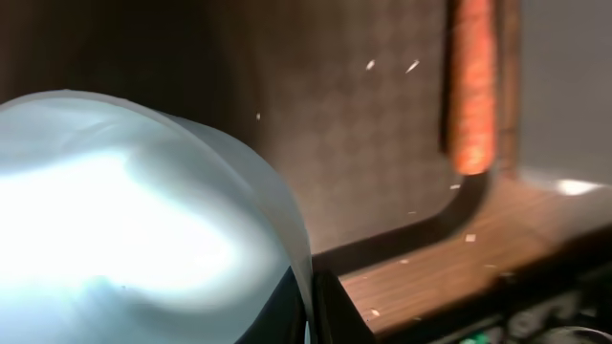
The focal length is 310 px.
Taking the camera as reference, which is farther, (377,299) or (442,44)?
(377,299)

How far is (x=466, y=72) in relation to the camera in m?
0.173

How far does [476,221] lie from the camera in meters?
0.239

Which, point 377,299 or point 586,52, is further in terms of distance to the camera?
point 377,299

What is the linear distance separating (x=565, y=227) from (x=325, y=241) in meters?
0.231

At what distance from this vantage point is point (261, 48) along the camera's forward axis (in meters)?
0.155

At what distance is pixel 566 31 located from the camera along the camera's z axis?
17.3cm

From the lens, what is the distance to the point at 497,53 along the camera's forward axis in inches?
7.72

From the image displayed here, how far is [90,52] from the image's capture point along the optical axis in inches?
5.32

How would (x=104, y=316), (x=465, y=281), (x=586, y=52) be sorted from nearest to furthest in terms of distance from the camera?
(x=104, y=316) → (x=586, y=52) → (x=465, y=281)

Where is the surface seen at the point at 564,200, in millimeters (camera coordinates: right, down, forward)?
(219, 23, 263)

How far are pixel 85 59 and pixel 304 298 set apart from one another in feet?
0.459

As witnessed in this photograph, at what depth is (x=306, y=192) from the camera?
18.6cm

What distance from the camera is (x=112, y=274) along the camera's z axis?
0.136 m

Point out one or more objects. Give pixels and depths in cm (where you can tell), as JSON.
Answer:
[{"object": "serving tray", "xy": [363, 143], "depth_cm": 18.7}, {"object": "carrot", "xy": [470, 96], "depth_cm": 17.5}, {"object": "light blue bowl", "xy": [125, 220]}]

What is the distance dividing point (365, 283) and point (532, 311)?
0.507ft

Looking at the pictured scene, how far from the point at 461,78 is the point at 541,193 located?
0.147 meters

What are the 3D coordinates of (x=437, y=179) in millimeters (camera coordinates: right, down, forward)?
(88, 4, 212)
